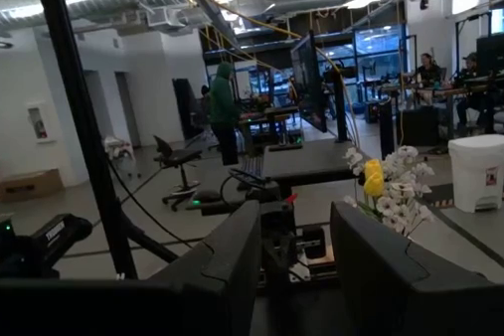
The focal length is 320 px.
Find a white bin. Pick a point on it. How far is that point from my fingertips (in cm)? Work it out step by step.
Where the fingertips would meet: pixel (298, 213), depth ≈ 10.9 cm
White bin: pixel (479, 153), depth ≈ 257.7 cm
Forward = object depth − fingertip depth = 257.7 − 10.9 = 246.8 cm
Right of the fingertips ≈ 170.1 cm
Down from the fingertips ≈ -5.7 cm
Straight-line distance = √(forward² + right² + down²) = √(246.8² + 170.1² + (-5.7)²) = 299.8 cm
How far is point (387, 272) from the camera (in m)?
0.068
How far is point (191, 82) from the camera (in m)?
6.182
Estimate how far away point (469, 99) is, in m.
4.574
